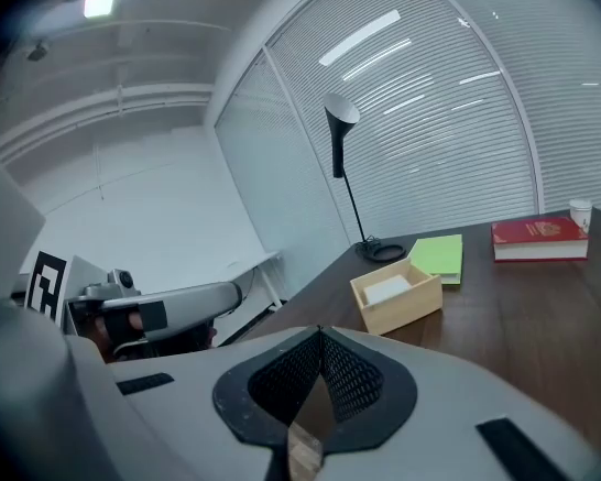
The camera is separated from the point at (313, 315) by 433 millimeters.
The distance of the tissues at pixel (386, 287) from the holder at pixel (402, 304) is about 73 millimeters.
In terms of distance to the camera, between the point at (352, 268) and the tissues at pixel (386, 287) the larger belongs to the point at (352, 268).
